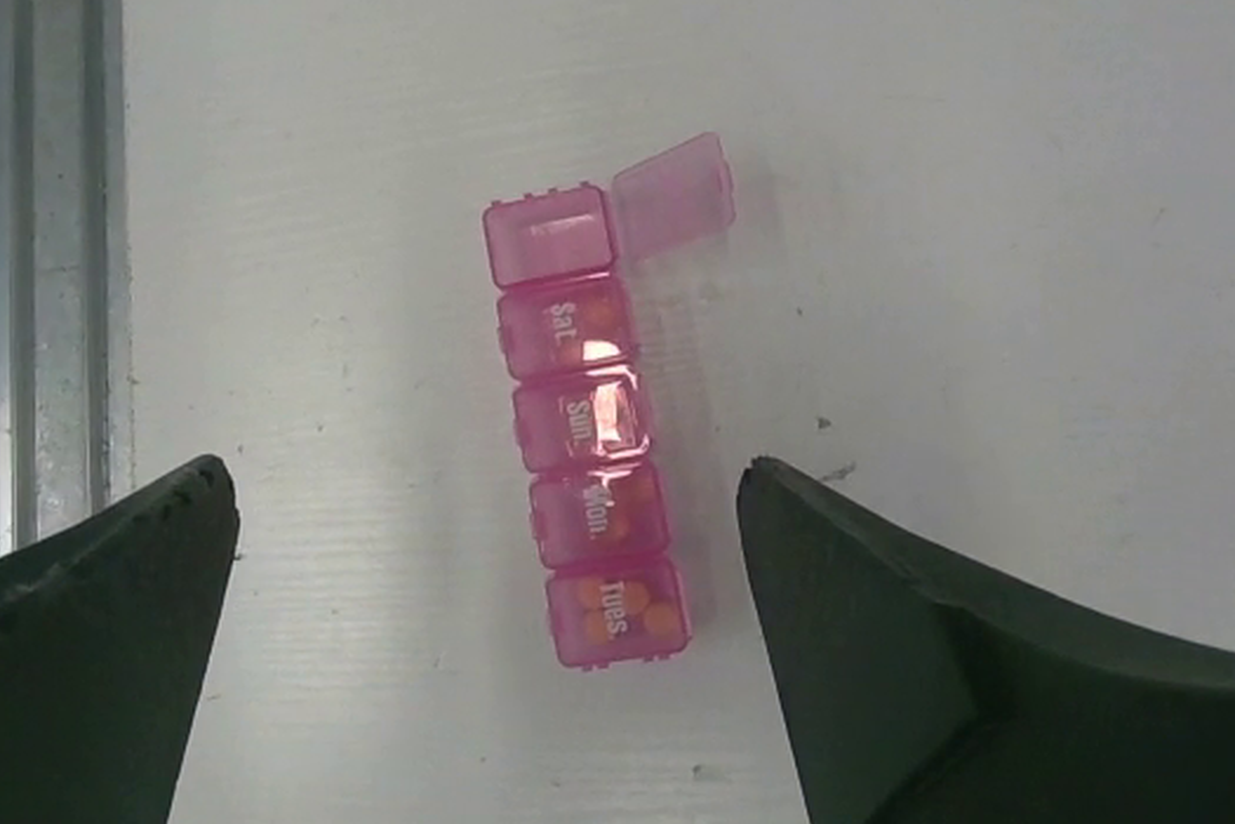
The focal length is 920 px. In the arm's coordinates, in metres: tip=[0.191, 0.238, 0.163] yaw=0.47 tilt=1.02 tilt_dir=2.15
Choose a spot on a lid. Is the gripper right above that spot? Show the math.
Lid: at (673, 198)
Going straight down, the gripper lands at: (563, 481)
Gap right in the image ≈ 0.035 m
Gap up in the image ≈ 0.088 m
Image right, in the arm's axes = (cos(yaw), sin(yaw)) = (cos(0.47), sin(0.47)) = (0.892, 0.453)
Image up, in the arm's axes = (-sin(yaw), cos(yaw)) = (-0.453, 0.892)
Move = gap right × image right + gap up × image up = 0.035 × (0.892, 0.453) + 0.088 × (-0.453, 0.892) = (-0.009, 0.094) m
Goal = tip + move = (0.191, 0.238) + (-0.009, 0.094) = (0.182, 0.332) m
Length of the move = √((-0.009)² + 0.094²) = 0.094 m
Lined up (within 0.02 m)? 0.094 ≥ 0.02, so no
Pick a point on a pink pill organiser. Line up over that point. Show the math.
Pink pill organiser: at (565, 246)
Going straight down, the gripper lands at: (563, 481)
Gap right in the image ≈ 0.001 m
Gap up in the image ≈ 0.071 m
Image right, in the arm's axes = (cos(yaw), sin(yaw)) = (cos(0.47), sin(0.47)) = (0.892, 0.453)
Image up, in the arm's axes = (-sin(yaw), cos(yaw)) = (-0.453, 0.892)
Move = gap right × image right + gap up × image up = 0.001 × (0.892, 0.453) + 0.071 × (-0.453, 0.892) = (-0.031, 0.064) m
Goal = tip + move = (0.191, 0.238) + (-0.031, 0.064) = (0.160, 0.302) m
Length of the move = √((-0.031)² + 0.064²) = 0.071 m
Lined up to begin with (within 0.02 m)? 0.071 ≥ 0.02, so no
